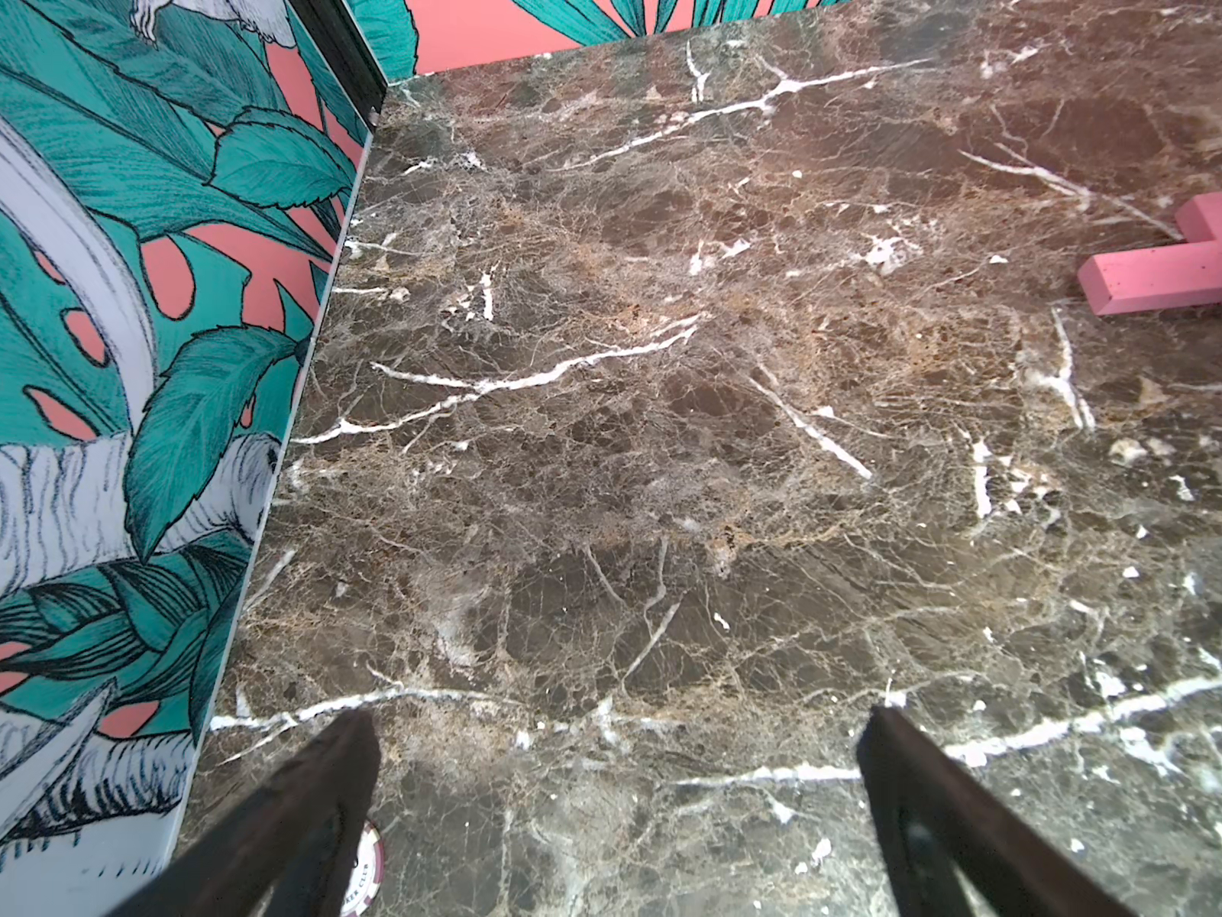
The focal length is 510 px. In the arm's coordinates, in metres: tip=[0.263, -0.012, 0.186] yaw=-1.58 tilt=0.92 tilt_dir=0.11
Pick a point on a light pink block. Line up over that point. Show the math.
Light pink block: at (1175, 275)
Spot straight below the gripper: (671, 715)
Gap right in the image ≈ 0.281 m
Gap up in the image ≈ 0.197 m
Image right, in the arm's axes = (cos(yaw), sin(yaw)) = (cos(-1.58), sin(-1.58)) = (-0.009, -1.000)
Image up, in the arm's axes = (-sin(yaw), cos(yaw)) = (1.000, -0.009)
Move = gap right × image right + gap up × image up = 0.281 × (-0.009, -1.000) + 0.197 × (1.000, -0.009) = (0.194, -0.283) m
New position = tip + move = (0.263, -0.012) + (0.194, -0.283) = (0.457, -0.295) m
Distance to move = √(0.194² + (-0.283)²) = 0.343 m
Lined up already (within 0.02 m)? 0.343 ≥ 0.02, so no
